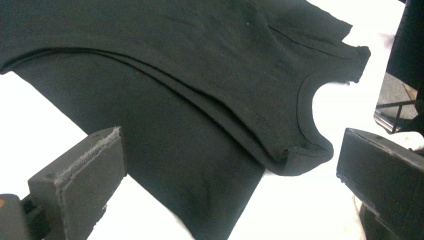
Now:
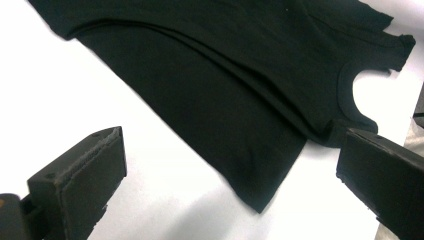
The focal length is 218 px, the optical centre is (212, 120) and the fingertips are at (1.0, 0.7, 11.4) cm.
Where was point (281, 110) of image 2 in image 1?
[239, 139]
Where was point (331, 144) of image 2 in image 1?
[288, 173]
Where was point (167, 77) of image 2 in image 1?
[118, 110]
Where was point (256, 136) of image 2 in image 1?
[214, 169]
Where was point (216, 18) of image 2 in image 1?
[173, 38]
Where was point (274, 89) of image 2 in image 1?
[232, 115]
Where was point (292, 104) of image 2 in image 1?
[250, 131]
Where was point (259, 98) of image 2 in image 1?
[217, 126]
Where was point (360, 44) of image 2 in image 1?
[320, 57]
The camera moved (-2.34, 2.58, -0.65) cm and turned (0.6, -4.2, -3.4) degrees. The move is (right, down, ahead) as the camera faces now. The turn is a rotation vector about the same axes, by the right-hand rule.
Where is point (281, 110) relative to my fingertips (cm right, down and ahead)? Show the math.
Same point in image 1: (239, 139)
Lens distortion: small
Without the rotation = (239, 139) rotated by (-0.6, 4.2, 3.4) degrees = (254, 144)
Parallax in y = 144 − 110 = 34 px
Pixels from centre = 144 − 120 = 24 px
Depth = (focal length × move down − pixels from centre × move ahead) ÷ parallax = (218 × 2.58 − 24 × (-0.65)) ÷ 34 = (562.44 − (-15.6)) ÷ 34 = 578.04 ÷ 34 = 17.0 cm
Right of the camera = (x − centre x) × depth ÷ focal length = (281 − 212) × 17.0 ÷ 218 = 5.4 cm
Down from the camera = (y − centre y) × depth ÷ focal length = (110 − 120) × 17.0 ÷ 218 = -0.8 cm
From the fingertips = (right, down, depth) − fingertips = (5.4, -0.8, 17.0) − (1.0, 0.7, 11.4) = (4.4, -1.5, 5.6) cm
Would closing now pinch that exact spot? no
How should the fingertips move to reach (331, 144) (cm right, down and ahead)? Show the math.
Same point in image 1: (288, 173)
Lens distortion: small
Without the rotation = (288, 173) rotated by (-0.6, 4.2, 3.4) degrees = (303, 182)
Parallax in y = 182 − 144 = 38 px
Pixels from centre = 182 − 120 = 62 px
Depth = (focal length × move down − pixels from centre × move ahead) ÷ parallax = (218 × 2.58 − 62 × (-0.65)) ÷ 38 = (562.44 − (-40.3)) ÷ 38 = 602.74 ÷ 38 = 15.9 cm
Right of the camera = (x − centre x) × depth ÷ focal length = (331 − 212) × 15.9 ÷ 218 = 8.7 cm
Down from the camera = (y − centre y) × depth ÷ focal length = (144 − 120) × 15.9 ÷ 218 = 1.8 cm
From the fingertips = (right, down, depth) − fingertips = (8.7, 1.8, 15.9) − (1.0, 0.7, 11.4) = (7.7, 1.1, 4.5) cm
Would closing now pinch that exact spot? no
